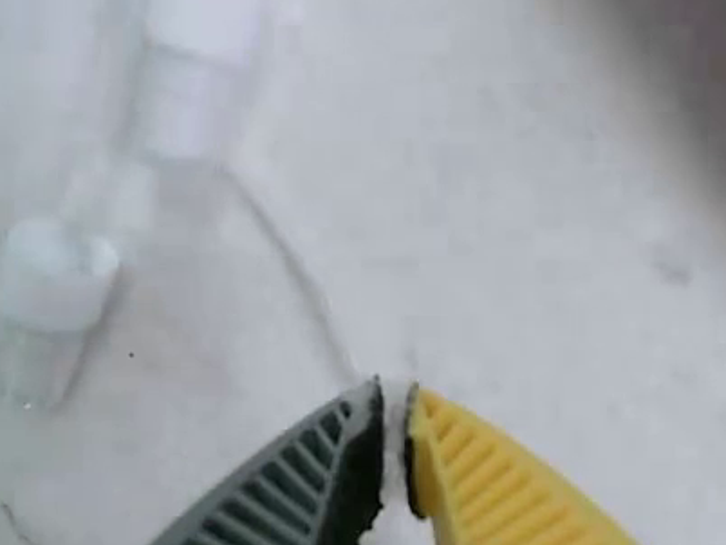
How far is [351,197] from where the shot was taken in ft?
0.611

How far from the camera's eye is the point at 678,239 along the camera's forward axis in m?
0.177

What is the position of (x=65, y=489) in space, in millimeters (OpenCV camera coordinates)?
(-77, 57, 222)

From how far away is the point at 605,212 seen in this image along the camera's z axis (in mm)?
177

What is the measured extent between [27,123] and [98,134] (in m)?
0.016

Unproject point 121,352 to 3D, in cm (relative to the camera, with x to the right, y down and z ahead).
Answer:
(-5.9, 2.0, 20.8)

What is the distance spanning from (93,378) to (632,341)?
0.132 m

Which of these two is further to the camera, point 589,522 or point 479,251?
point 479,251

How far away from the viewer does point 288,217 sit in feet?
0.625

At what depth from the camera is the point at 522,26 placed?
16.9cm

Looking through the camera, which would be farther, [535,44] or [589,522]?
[535,44]

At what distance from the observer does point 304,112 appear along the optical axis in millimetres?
183

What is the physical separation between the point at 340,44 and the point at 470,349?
7.5 centimetres

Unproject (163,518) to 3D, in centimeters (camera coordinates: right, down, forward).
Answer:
(-5.2, 6.5, 22.0)

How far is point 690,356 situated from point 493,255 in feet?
0.170

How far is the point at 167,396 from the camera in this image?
0.686 ft

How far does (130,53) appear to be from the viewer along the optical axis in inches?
7.30

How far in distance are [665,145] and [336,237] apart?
76mm

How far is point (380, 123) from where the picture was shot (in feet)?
0.592

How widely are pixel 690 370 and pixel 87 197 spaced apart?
0.146 m

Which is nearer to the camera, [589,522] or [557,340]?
[589,522]
